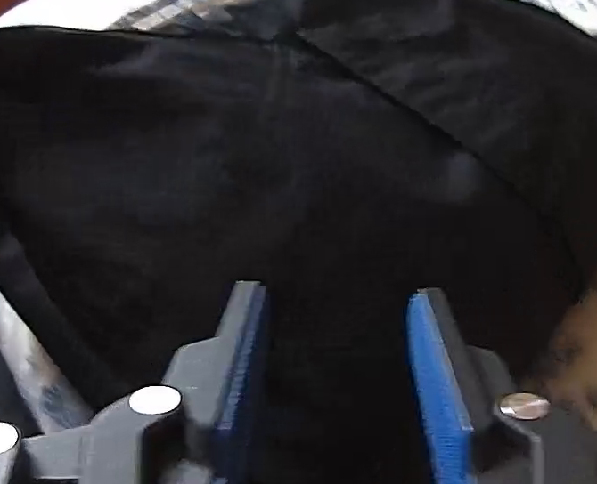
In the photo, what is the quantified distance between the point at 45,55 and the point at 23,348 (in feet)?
0.52

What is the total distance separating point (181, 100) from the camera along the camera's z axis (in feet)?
0.62

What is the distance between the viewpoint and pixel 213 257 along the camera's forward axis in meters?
0.16

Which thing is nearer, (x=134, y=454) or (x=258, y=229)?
(x=134, y=454)

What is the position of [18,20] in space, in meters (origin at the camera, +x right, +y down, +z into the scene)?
(-0.367, -0.268, 0.598)

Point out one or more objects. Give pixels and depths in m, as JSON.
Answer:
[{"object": "large black garment", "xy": [317, 138], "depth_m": 0.182}]

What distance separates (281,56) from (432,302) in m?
0.14

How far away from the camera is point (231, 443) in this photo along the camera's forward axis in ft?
0.25

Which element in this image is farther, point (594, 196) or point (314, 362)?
point (594, 196)

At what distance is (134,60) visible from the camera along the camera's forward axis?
20.2 cm

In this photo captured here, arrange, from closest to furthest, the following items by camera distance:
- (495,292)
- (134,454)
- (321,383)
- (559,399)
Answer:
(134,454) < (321,383) < (495,292) < (559,399)

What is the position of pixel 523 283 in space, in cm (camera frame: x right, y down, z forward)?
(7.6, 1.6, 17.6)

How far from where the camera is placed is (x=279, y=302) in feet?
0.50

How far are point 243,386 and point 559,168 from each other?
155 millimetres

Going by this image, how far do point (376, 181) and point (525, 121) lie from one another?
0.07 m

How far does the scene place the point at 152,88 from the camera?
0.630ft

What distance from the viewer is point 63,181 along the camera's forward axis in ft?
0.57

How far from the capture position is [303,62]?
0.21 m
